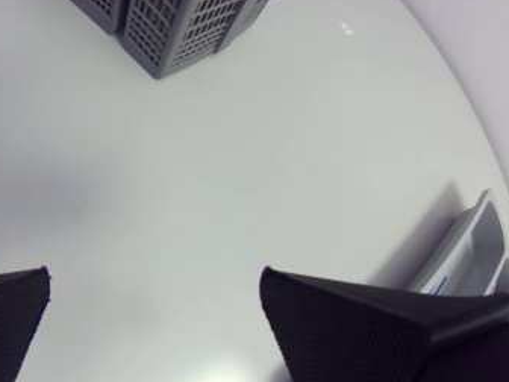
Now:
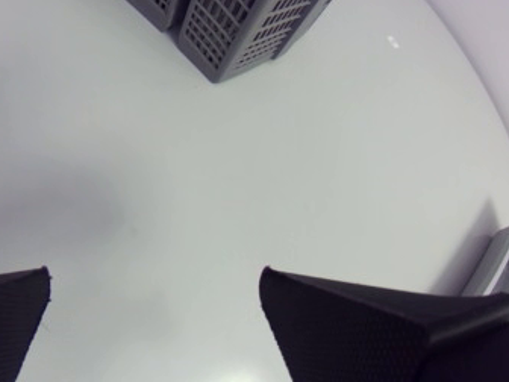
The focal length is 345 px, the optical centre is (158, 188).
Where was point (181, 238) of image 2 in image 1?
[126, 221]
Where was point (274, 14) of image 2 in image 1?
[204, 13]
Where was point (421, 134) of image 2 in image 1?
[375, 115]
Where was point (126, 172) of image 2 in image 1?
[76, 164]
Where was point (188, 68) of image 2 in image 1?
[134, 67]
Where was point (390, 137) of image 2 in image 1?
[338, 120]
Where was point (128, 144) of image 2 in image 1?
[77, 140]
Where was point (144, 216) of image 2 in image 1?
[92, 202]
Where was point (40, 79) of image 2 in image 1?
[0, 86]
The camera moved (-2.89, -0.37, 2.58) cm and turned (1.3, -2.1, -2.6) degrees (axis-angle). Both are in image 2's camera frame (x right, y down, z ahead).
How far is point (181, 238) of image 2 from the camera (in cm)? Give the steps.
In image 1: (126, 221)
Lens distortion: small
Corrected for the turn = (126, 221) rotated by (-1.3, 2.1, 2.6) degrees = (137, 228)
Shift in x = 137 - 181 = -44 px
Pixels from centre = 137 - 158 = -21 px
Depth = (focal length · move right - pixels from centre · move ahead) / shift = (345 · (-2.89) - (-21) · 2.58) / (-44) = (-997.05 - (-54.18)) / (-44) = -942.87 / (-44) = 21.4 cm
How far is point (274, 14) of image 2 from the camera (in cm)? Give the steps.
In image 1: (204, 13)
Lens distortion: too large to triangulate
Depth by eye ≈ 18.8 cm
